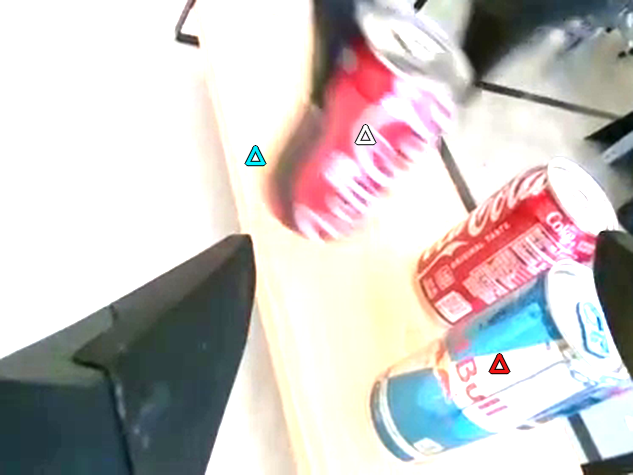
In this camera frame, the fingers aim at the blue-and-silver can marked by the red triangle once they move down.
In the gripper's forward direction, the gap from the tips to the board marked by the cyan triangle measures 26 cm.
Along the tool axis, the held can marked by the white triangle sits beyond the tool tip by 14 cm.
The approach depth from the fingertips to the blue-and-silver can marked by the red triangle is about 10 cm.
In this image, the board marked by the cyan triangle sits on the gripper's left.
